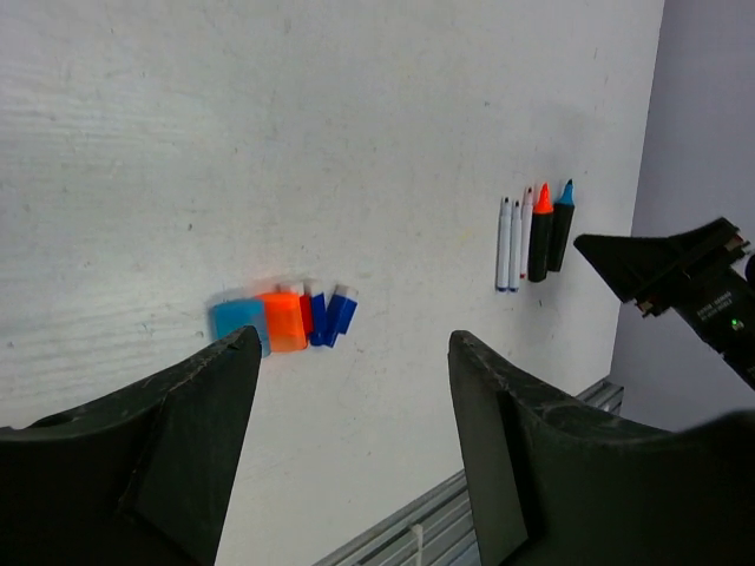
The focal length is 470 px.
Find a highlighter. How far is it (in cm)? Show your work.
Position in the image: (540, 230)
Opposite edges: (535, 282), (546, 183)
Apparent span = sqrt((546 - 535)^2 + (282 - 183)^2) = 100 px
Actual span: about 10.0 cm
Depth = focal length * actual span / apparent span = 470 * 10.0 / 100 = 47.0 cm
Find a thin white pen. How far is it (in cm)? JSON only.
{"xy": [504, 221], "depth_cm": 42.3}
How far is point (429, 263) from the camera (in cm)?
36.3
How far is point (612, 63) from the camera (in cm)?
53.8
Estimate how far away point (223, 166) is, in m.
0.233
